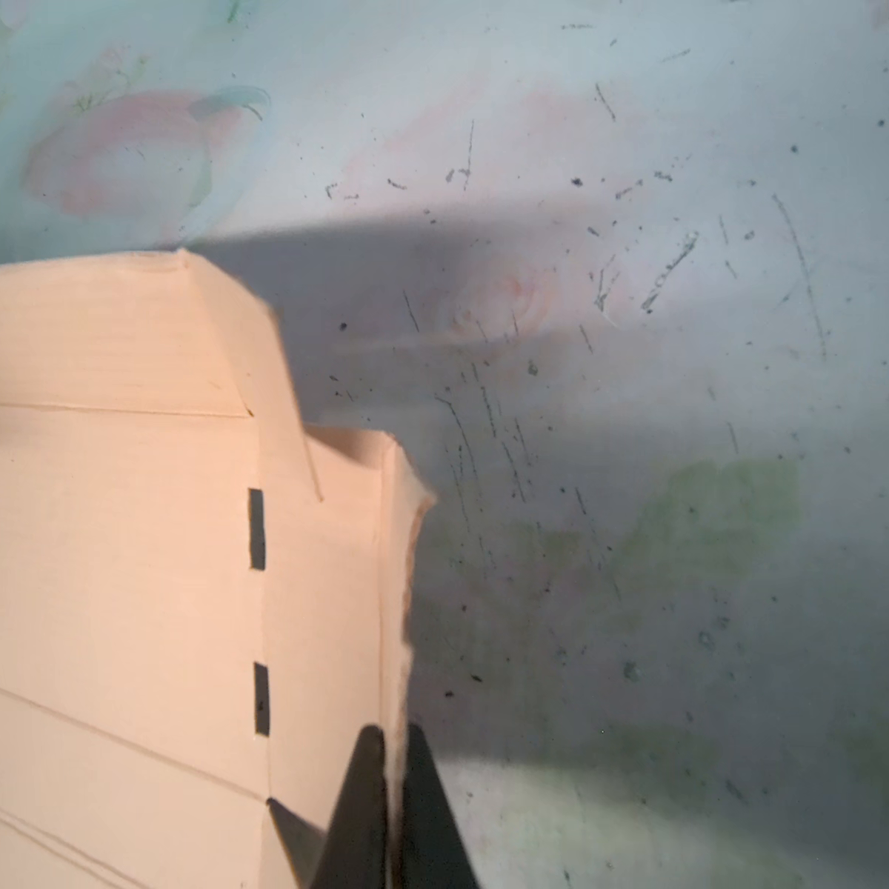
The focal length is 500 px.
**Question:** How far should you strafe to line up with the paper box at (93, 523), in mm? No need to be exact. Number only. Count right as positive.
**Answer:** -95

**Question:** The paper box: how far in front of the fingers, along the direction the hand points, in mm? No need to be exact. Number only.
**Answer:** 74

